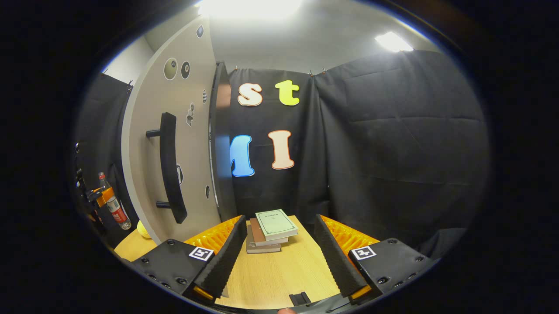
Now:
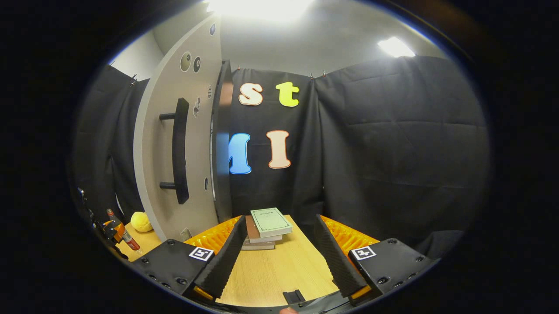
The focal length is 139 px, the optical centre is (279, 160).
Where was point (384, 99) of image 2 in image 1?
[386, 94]
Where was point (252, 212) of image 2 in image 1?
[257, 214]
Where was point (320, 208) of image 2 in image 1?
[325, 208]
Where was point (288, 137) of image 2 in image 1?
[290, 136]
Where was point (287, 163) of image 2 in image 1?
[291, 163]
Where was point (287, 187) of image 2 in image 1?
[291, 187]
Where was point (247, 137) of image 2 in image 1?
[248, 138]
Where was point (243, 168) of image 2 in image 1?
[246, 171]
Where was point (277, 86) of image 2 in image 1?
[276, 85]
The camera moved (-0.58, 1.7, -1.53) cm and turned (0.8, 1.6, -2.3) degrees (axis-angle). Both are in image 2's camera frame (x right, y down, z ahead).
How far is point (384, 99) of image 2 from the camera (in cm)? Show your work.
Match in image 1: (386, 94)
Lens distortion: too large to triangulate
Estimated depth ≈ 56.7 cm
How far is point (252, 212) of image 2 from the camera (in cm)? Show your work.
Match in image 1: (257, 214)
Lens distortion: too large to triangulate
Estimated depth ≈ 72.0 cm
